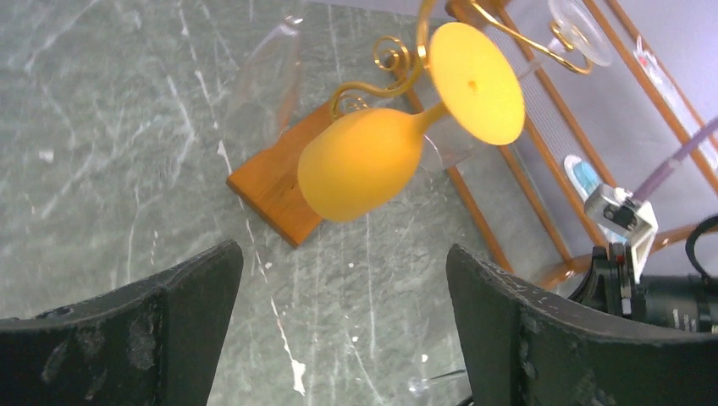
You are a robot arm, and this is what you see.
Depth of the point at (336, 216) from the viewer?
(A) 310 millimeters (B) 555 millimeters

(A) 310 millimeters

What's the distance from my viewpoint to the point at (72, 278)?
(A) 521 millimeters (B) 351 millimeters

(B) 351 millimeters

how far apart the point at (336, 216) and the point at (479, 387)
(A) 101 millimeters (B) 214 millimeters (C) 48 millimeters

(B) 214 millimeters

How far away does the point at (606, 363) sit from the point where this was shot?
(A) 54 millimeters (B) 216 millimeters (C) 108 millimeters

(A) 54 millimeters

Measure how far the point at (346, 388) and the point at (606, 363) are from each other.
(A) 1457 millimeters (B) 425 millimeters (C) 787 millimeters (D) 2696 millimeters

(B) 425 millimeters

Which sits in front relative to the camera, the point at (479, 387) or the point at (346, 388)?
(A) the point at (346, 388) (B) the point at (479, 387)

(B) the point at (479, 387)

